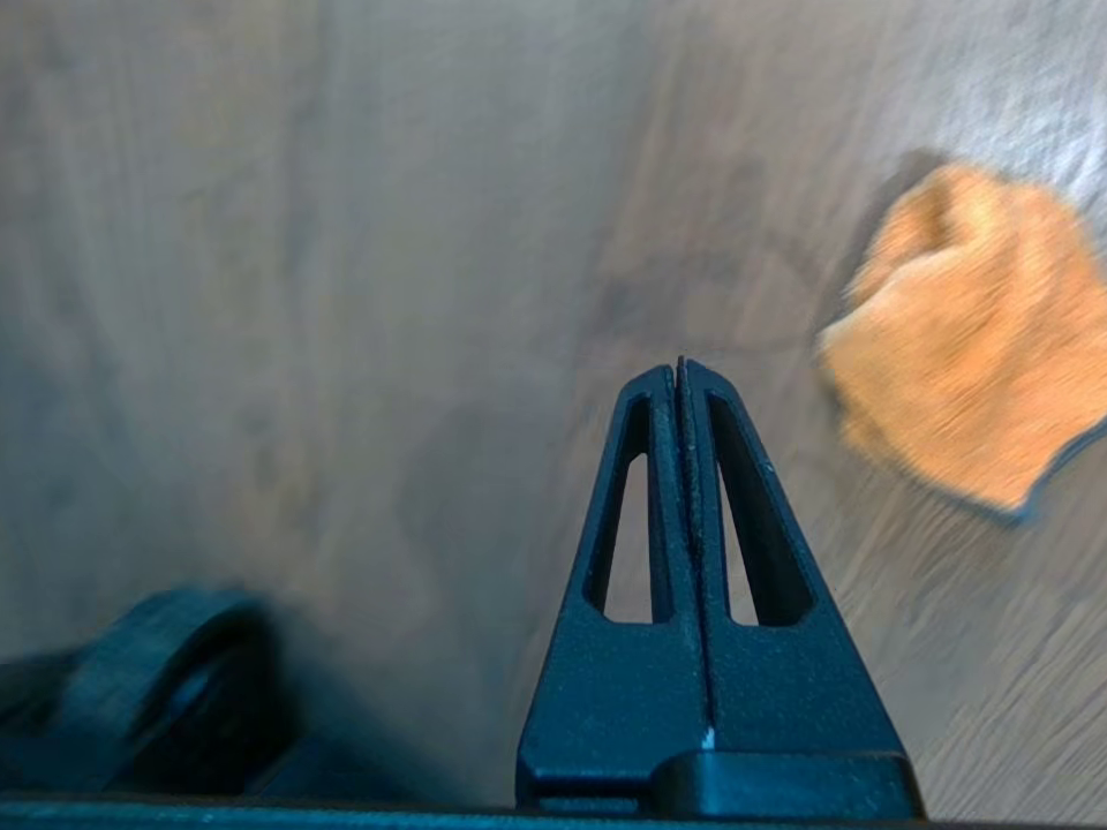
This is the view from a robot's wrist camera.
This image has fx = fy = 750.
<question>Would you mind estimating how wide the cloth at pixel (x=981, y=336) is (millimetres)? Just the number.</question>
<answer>131</answer>
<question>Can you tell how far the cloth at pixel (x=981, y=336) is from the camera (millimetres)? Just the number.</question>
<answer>297</answer>
